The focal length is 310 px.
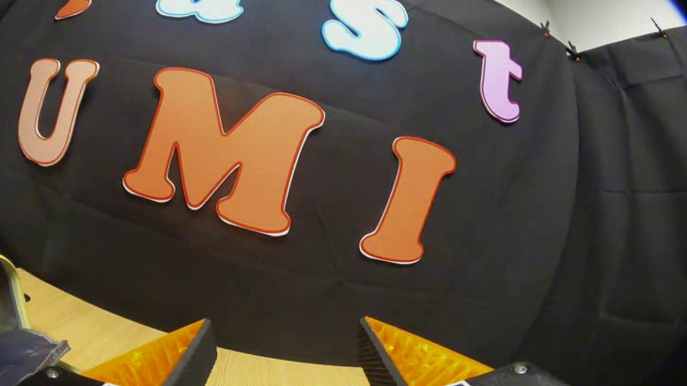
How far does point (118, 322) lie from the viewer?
0.515 meters

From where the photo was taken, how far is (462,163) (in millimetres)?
649

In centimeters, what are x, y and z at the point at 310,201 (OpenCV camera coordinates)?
(-6.2, 1.8, 57.1)

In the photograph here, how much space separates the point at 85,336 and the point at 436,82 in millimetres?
1007

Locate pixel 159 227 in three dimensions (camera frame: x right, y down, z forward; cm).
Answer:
(-35.8, 8.1, 51.4)

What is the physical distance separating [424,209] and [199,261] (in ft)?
1.568

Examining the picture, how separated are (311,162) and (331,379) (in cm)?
58.4

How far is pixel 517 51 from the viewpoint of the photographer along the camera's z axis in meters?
0.692

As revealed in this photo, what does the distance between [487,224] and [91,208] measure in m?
0.898

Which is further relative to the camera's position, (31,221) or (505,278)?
(505,278)

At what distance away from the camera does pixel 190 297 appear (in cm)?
55.1

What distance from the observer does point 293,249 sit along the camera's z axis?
577 millimetres

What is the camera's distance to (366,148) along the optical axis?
1.927ft

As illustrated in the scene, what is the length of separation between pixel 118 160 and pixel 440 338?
0.899 metres

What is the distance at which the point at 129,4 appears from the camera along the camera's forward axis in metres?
0.436

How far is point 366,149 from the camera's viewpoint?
23.14 inches

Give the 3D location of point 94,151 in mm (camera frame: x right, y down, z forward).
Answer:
(-499, -97, 459)

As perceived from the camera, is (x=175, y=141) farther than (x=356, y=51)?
No

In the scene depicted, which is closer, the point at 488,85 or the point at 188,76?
the point at 188,76

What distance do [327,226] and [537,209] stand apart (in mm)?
595

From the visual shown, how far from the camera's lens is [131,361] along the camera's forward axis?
0.078 m
